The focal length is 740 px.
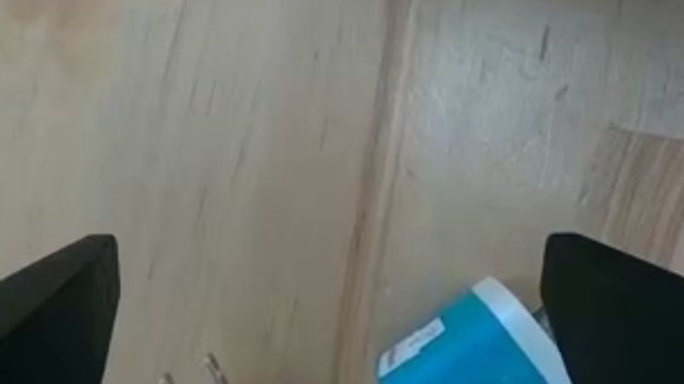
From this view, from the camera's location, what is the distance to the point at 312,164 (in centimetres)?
20.1

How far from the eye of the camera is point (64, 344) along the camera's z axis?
8.3 cm

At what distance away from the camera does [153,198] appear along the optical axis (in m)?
0.201

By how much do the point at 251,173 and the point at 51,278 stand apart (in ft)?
0.384

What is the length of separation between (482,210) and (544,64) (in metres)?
0.042

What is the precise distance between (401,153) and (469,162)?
0.060 ft

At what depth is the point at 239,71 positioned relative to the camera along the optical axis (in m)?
0.199

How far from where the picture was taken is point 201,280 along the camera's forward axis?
203mm

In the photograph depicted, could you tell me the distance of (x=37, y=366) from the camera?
0.249 ft

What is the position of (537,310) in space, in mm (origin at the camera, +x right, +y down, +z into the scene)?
(51, 31, 204)

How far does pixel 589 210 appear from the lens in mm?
204

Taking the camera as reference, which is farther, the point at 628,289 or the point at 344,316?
the point at 344,316

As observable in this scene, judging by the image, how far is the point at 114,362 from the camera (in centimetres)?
20.4

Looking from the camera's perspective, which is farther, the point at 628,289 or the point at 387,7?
the point at 387,7

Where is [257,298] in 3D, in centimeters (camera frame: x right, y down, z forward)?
(-2.3, 2.9, 20.3)

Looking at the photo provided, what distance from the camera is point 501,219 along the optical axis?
8.01 inches

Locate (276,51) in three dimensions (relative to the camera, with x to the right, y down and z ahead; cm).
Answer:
(-1.8, -3.9, 19.9)

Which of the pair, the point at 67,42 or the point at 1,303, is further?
the point at 67,42

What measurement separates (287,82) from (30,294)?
128 mm

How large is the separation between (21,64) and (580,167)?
15.6 cm

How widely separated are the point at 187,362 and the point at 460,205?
8.6cm
